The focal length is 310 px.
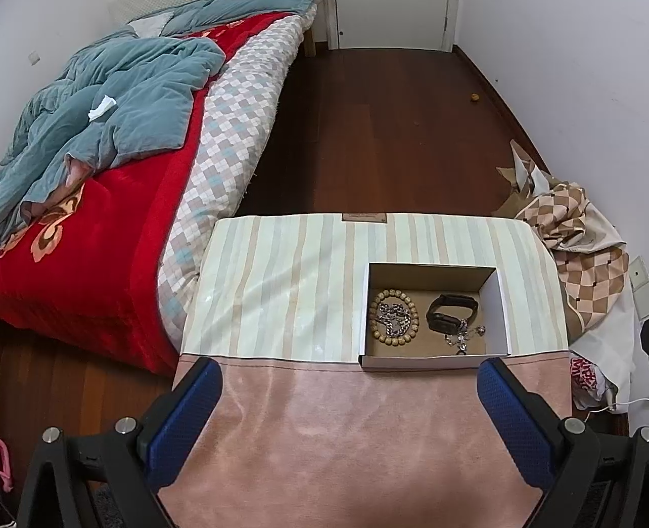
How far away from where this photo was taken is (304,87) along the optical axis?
1574 mm

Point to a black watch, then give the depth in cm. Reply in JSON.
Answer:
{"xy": [449, 313], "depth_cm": 39.9}

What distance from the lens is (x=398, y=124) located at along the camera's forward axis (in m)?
1.31

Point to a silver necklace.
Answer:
(464, 336)

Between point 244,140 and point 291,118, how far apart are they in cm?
88.1

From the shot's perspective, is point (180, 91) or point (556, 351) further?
point (180, 91)

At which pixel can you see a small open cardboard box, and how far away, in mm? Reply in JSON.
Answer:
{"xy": [494, 302], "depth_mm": 351}

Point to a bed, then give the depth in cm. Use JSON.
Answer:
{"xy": [92, 168], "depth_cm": 58.5}

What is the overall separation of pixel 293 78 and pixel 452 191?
4.064 ft

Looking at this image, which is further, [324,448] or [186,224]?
[186,224]

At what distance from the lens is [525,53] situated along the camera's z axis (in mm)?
946

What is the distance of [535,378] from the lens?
0.33 m

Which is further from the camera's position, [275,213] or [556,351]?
[275,213]

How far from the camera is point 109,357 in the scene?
606mm

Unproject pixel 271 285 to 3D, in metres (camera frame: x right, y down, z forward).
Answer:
(-0.078, 0.031, 0.448)

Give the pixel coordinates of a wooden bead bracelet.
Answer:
(372, 326)

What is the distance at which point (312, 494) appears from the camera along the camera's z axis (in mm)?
300

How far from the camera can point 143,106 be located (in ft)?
1.89

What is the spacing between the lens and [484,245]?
44.8 cm

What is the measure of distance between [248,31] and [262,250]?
1124 mm

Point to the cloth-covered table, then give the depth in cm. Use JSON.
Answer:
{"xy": [294, 279], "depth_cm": 45.0}

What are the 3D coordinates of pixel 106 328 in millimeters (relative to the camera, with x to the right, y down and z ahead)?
(-428, 122, 486)

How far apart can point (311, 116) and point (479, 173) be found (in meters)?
0.83
